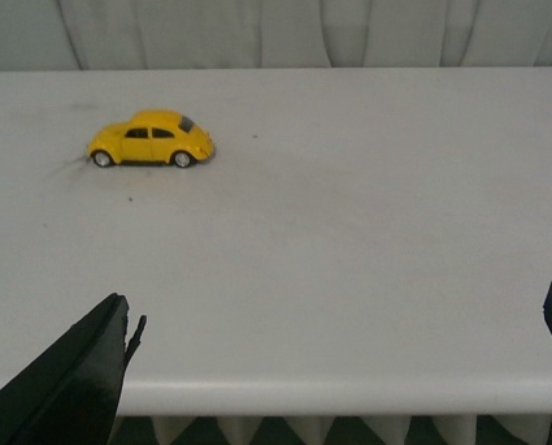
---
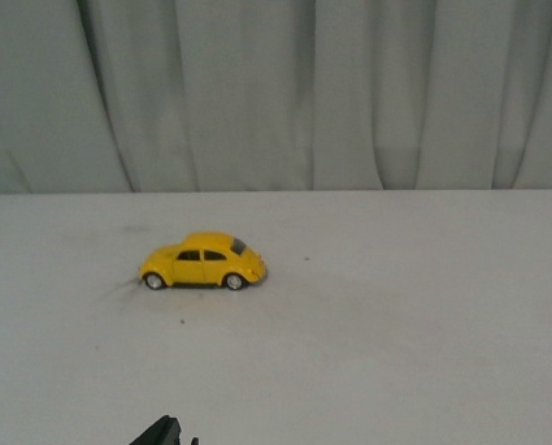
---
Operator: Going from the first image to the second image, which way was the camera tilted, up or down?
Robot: Up.
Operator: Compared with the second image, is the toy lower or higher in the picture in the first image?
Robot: Higher.
